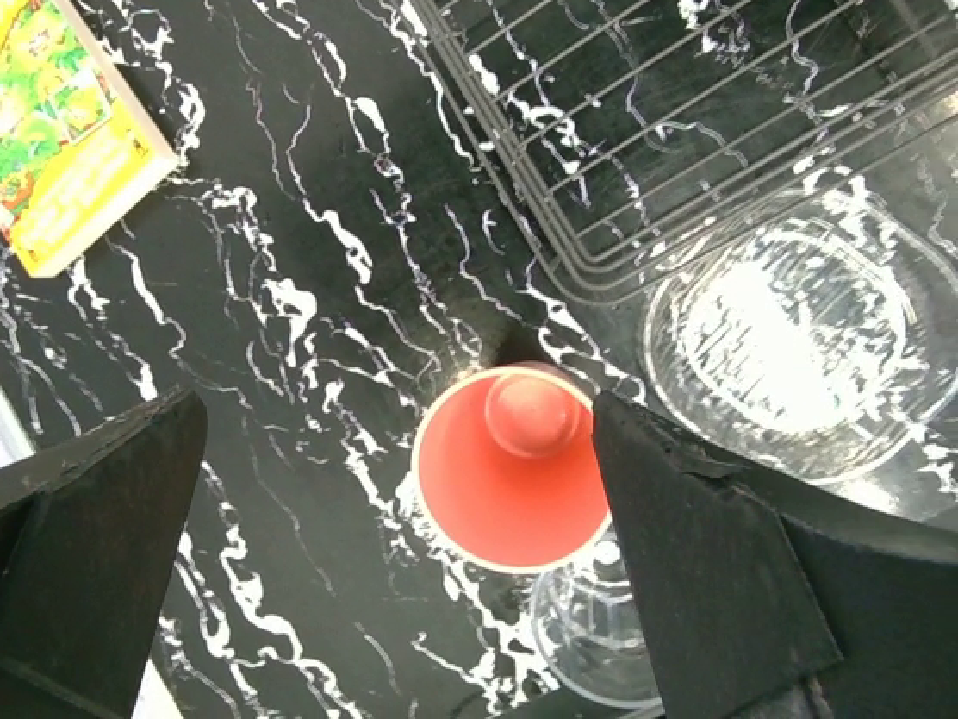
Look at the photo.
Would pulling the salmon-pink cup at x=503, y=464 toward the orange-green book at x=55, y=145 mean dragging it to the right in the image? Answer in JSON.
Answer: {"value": "no"}
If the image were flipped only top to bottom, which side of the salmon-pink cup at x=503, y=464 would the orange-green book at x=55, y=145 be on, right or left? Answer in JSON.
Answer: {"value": "left"}
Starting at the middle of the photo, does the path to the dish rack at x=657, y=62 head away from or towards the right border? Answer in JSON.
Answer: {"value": "towards"}
